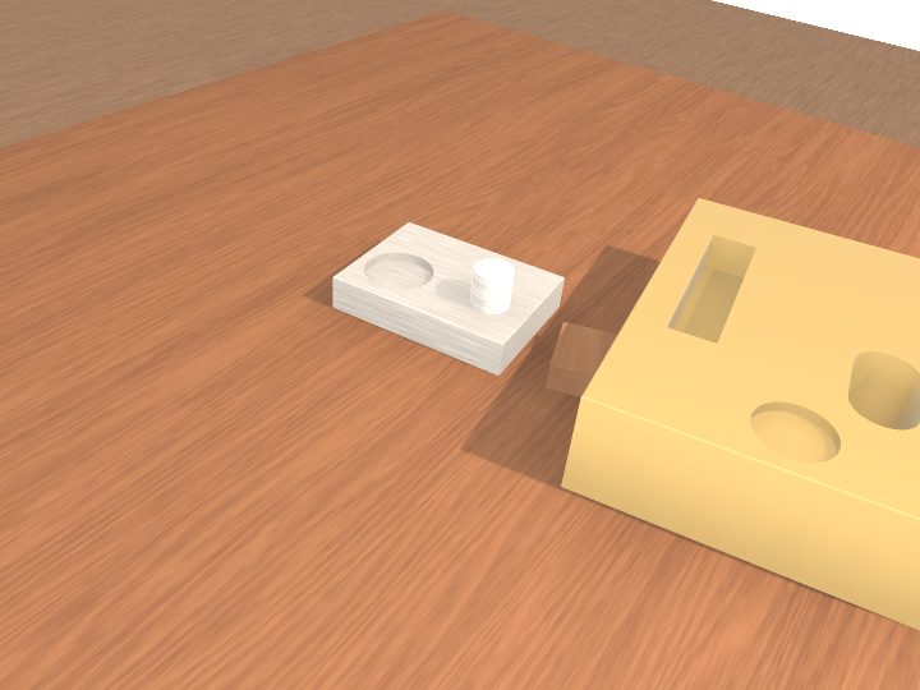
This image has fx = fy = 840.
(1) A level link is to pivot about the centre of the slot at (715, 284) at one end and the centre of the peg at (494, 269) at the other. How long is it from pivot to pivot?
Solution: 9.1 centimetres
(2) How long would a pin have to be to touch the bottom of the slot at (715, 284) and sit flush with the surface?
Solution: 1.7 centimetres
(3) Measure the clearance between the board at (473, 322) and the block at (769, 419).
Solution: 4.2 centimetres
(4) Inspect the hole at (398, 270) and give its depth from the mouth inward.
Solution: 0.4 centimetres
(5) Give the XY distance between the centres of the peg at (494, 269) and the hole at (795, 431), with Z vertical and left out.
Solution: 13.9 centimetres
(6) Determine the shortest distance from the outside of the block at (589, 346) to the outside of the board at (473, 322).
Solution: 1.2 centimetres
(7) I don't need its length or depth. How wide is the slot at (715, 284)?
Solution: 1.9 centimetres
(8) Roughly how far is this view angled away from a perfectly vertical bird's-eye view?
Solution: 53°
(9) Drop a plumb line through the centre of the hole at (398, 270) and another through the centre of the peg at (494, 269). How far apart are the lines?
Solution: 4.6 centimetres
